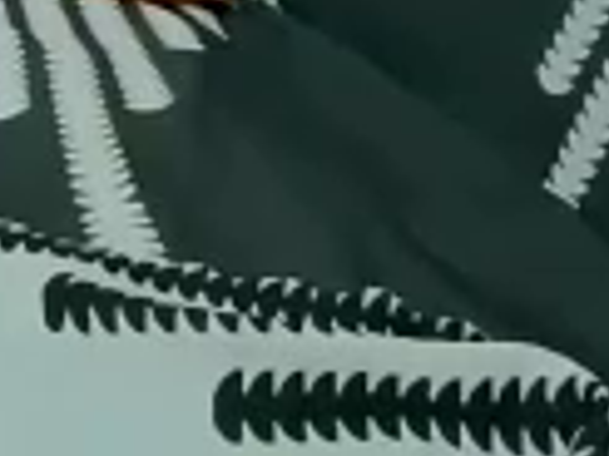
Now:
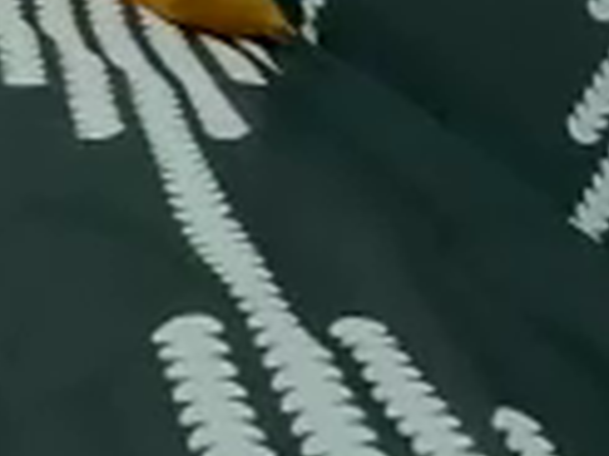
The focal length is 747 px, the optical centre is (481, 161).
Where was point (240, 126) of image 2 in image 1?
[164, 96]
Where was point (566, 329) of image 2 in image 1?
[540, 309]
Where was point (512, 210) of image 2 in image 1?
[479, 177]
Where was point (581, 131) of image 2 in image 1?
[552, 81]
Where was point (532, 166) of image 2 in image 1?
[499, 125]
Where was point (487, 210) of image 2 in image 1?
[452, 179]
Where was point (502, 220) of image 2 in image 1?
[468, 189]
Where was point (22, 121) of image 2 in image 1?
out of view
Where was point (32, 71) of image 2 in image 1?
out of view
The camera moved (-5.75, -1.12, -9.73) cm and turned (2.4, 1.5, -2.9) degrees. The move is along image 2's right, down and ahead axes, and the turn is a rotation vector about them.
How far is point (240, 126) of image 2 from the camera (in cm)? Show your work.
In image 1: (164, 96)
Lens distortion: too large to triangulate
Depth by eye ≈ 76.6 cm
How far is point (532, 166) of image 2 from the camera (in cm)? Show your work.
In image 1: (499, 125)
Lens distortion: small
Corrected for the turn = (499, 125) rotated by (-2.4, -1.5, 2.9) degrees = (480, 157)
Disparity in x = 480 − 532 = -52 px
Pixels from centre = 480 − 481 = -1 px
Depth = (focal length × move right − pixels from centre × move ahead) / disparity = (747 × (-5.75) − (-1) × (-9.73)) / (-52) = (-4295.25 − 9.73) / (-52) = -4304.98 / (-52) = 82.8 cm
